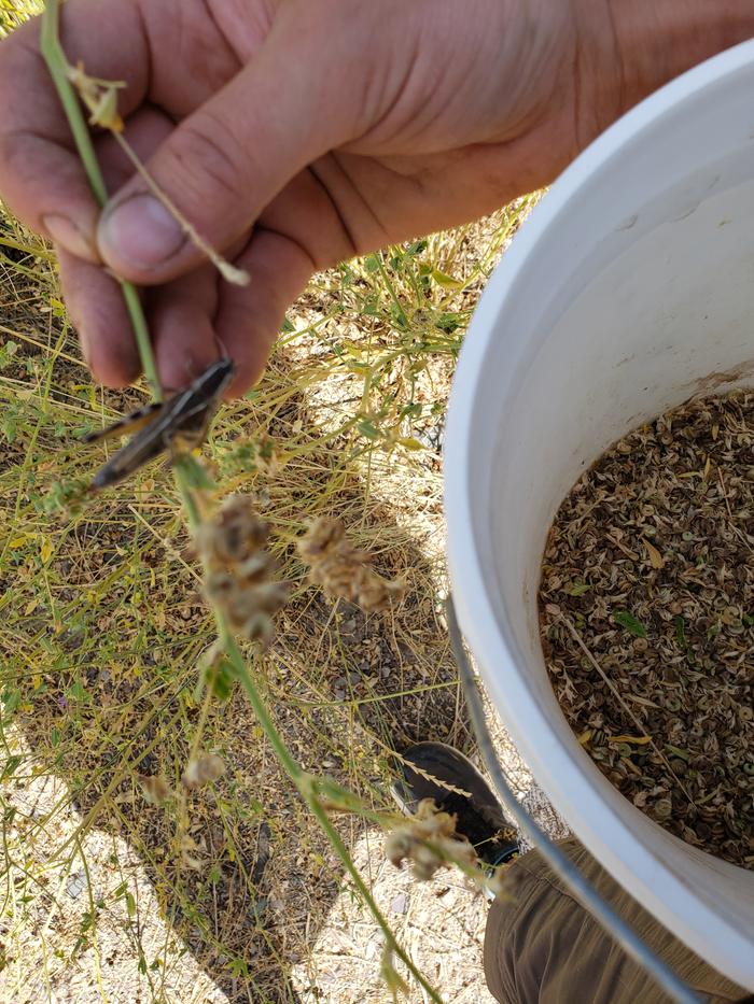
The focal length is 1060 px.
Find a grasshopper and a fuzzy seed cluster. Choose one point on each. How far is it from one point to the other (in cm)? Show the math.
Grasshopper: at (164, 425), depth ≈ 21.6 cm
Fuzzy seed cluster: at (241, 569), depth ≈ 19.5 cm
Gap across the image ≈ 3.4 cm
Depth gap = 21.6 − 19.5 = 2.1 cm
Straight-line distance = √(gap across the image² + depth gap²) = √(3.4² + 2.1²) = 4.0 cm
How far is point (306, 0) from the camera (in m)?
0.29
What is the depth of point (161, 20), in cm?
31.9
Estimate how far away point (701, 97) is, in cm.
26.0
